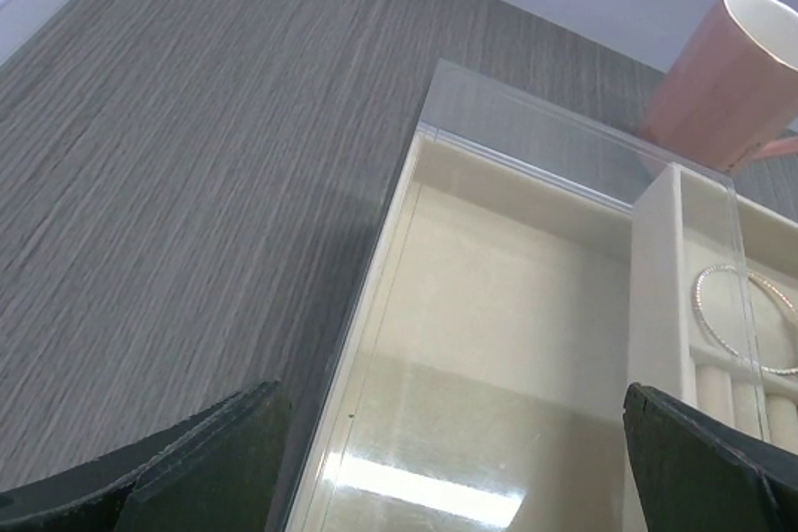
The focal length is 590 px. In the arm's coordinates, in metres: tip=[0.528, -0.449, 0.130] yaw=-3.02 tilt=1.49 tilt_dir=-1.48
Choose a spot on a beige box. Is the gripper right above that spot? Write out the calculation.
Beige box: at (497, 335)
Going straight down, the gripper lands at: (403, 473)
Gap right in the image ≈ 0.036 m
Gap up in the image ≈ 0.061 m
Image right, in the arm's axes = (cos(yaw), sin(yaw)) = (cos(-3.02), sin(-3.02)) = (-0.993, -0.121)
Image up, in the arm's axes = (-sin(yaw), cos(yaw)) = (0.121, -0.993)
Move = gap right × image right + gap up × image up = 0.036 × (-0.993, -0.121) + 0.061 × (0.121, -0.993) = (-0.028, -0.065) m
Goal = tip + move = (0.528, -0.449) + (-0.028, -0.065) = (0.500, -0.514) m
Length of the move = √((-0.028)² + (-0.065)²) = 0.071 m
Lined up (within 0.02 m)? 0.071 ≥ 0.02, so no
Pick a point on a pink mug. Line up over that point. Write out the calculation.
Pink mug: at (742, 89)
Going straight down, the gripper lands at: (403, 473)
Gap right in the image ≈ 0.176 m
Gap up in the image ≈ 0.227 m
Image right, in the arm's axes = (cos(yaw), sin(yaw)) = (cos(-3.02), sin(-3.02)) = (-0.993, -0.121)
Image up, in the arm's axes = (-sin(yaw), cos(yaw)) = (0.121, -0.993)
Move = gap right × image right + gap up × image up = 0.176 × (-0.993, -0.121) + 0.227 × (0.121, -0.993) = (-0.147, -0.247) m
Goal = tip + move = (0.528, -0.449) + (-0.147, -0.247) = (0.381, -0.696) m
Length of the move = √((-0.147)² + (-0.247)²) = 0.287 m
Lined up to begin with (within 0.02 m)? 0.287 ≥ 0.02, so no
